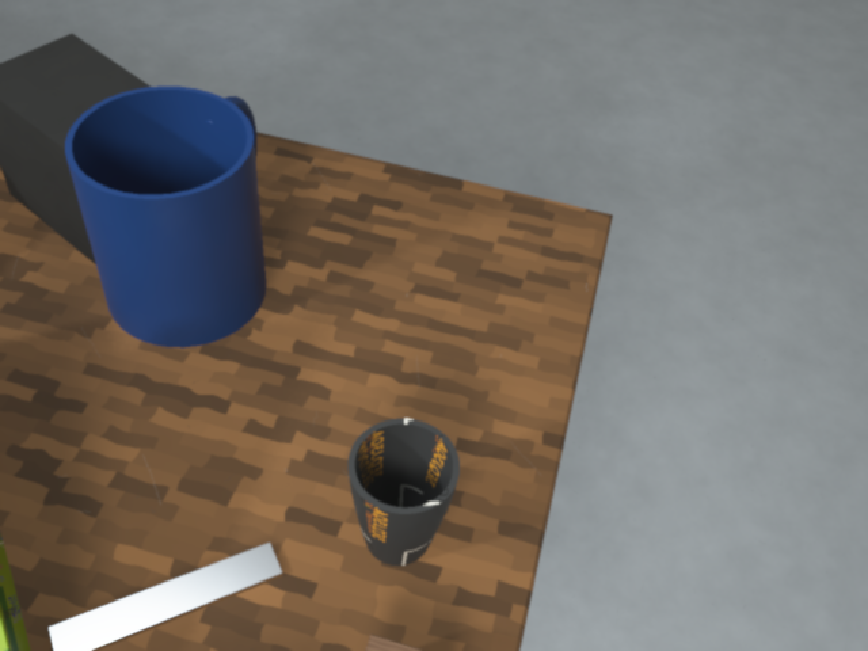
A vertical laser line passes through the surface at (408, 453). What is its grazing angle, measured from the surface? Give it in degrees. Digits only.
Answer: 7
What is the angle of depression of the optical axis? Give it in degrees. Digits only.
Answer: 48
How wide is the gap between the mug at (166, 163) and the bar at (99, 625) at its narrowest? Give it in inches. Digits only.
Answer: 5.0
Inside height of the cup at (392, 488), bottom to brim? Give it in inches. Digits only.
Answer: 2.3
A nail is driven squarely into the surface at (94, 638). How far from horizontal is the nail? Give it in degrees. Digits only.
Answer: 89
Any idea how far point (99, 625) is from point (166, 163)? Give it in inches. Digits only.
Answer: 9.6
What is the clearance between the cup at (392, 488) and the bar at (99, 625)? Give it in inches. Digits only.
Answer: 1.5
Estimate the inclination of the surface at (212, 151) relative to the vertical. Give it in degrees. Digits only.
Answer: 0
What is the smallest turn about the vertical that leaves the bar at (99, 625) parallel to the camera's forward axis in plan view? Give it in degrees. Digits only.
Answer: 59
